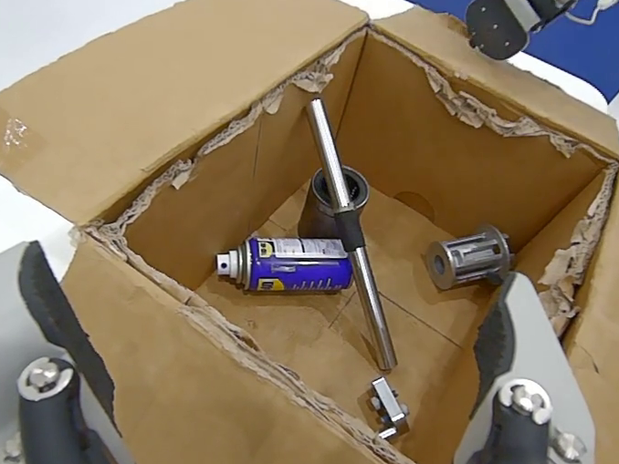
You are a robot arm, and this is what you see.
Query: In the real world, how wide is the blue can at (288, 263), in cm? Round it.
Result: 5 cm.
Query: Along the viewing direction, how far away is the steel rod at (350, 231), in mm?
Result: 352 mm.
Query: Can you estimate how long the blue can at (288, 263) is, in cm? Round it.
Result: 11 cm.
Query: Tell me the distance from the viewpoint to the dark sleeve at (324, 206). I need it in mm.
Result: 362 mm.
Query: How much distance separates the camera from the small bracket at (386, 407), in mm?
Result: 324 mm.
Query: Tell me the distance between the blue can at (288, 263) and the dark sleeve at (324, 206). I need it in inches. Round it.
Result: 2 in.
